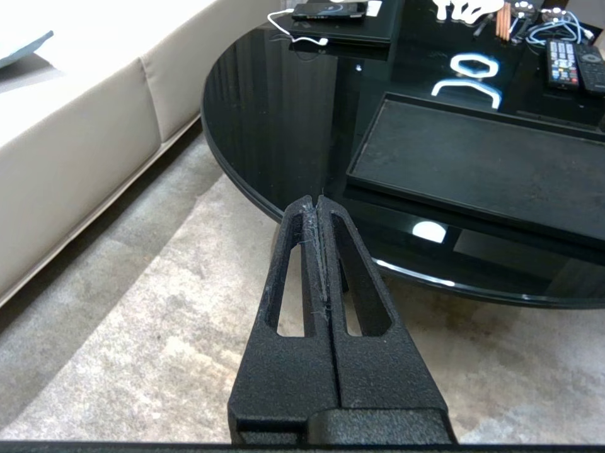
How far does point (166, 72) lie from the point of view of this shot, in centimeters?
106.3cm
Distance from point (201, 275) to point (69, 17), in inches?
29.7in
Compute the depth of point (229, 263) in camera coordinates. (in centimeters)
102.8cm
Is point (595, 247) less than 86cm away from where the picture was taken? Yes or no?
yes
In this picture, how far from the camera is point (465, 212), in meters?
0.536m
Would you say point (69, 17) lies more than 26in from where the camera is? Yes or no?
yes
